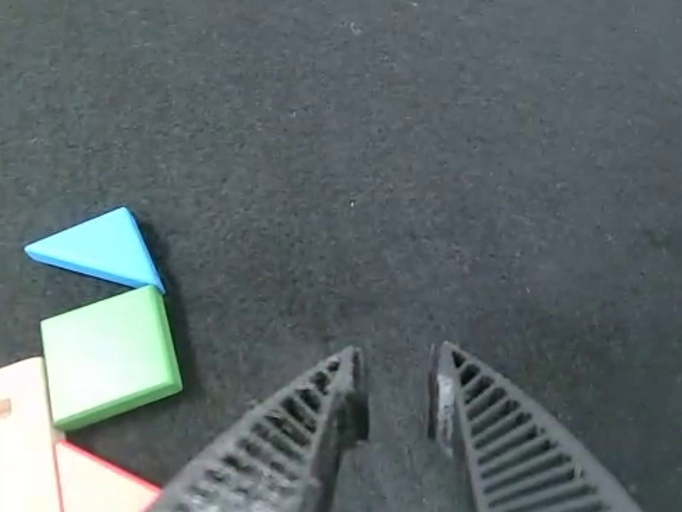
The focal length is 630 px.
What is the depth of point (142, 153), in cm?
23.0
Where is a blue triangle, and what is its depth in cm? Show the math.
Position in the image: (96, 251)
Opposite edges: (93, 276), (110, 211)
Apparent size = √((110 - 93)² + (276 - 211)²) = 67 px
Real size ≈ 2.2 cm
Depth = focal length × real size / apparent size = 630 × 2.2 / 67 = 20.7 cm
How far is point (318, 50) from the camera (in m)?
0.246
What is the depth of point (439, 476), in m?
0.175
